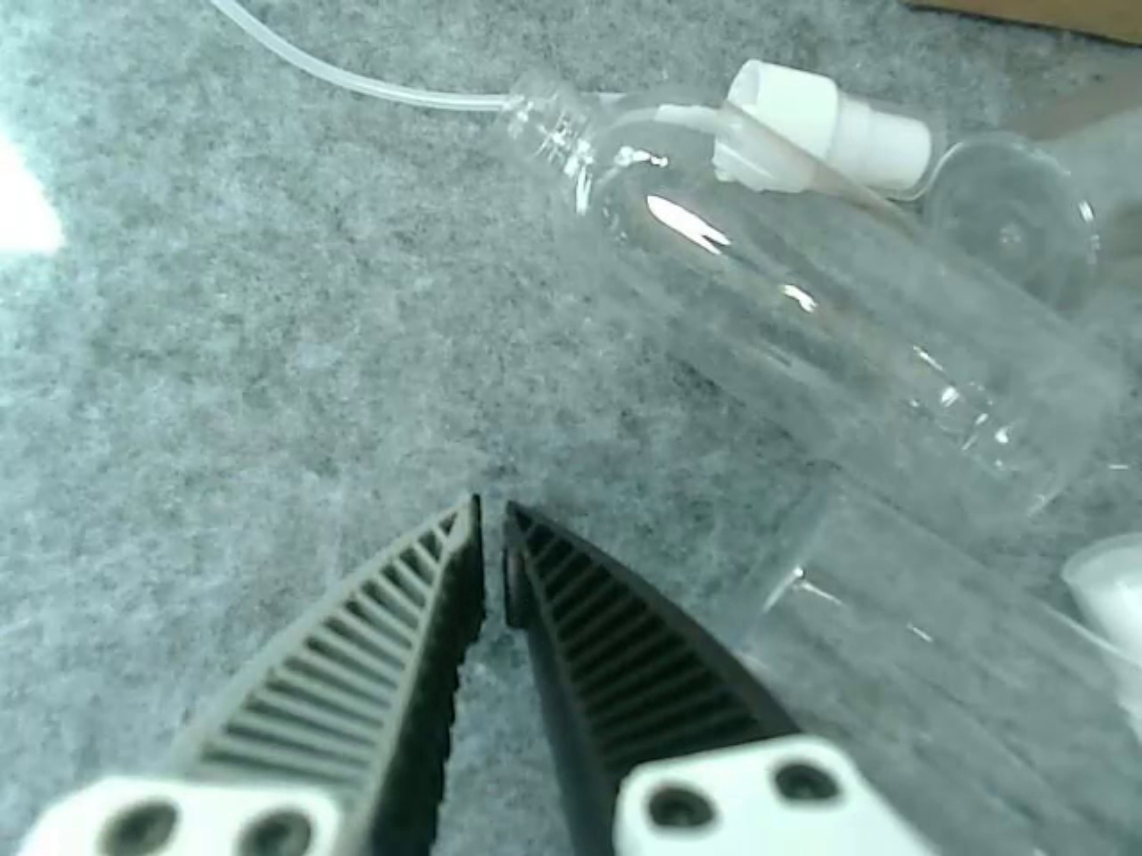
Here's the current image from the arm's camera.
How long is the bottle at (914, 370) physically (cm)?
13.2 centimetres
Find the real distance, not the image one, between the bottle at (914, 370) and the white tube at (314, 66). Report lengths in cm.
13.7 centimetres
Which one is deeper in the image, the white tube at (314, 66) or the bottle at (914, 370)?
the white tube
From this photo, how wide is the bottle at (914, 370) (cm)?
4.5 centimetres
